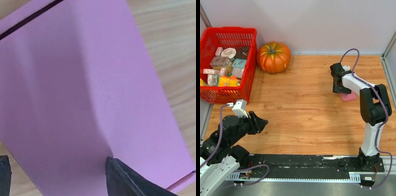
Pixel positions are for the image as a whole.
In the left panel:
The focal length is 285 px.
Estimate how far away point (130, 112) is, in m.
0.143
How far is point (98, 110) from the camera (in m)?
0.138
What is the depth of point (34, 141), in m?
0.135
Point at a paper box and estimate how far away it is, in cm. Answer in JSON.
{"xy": [75, 92], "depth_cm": 13.2}
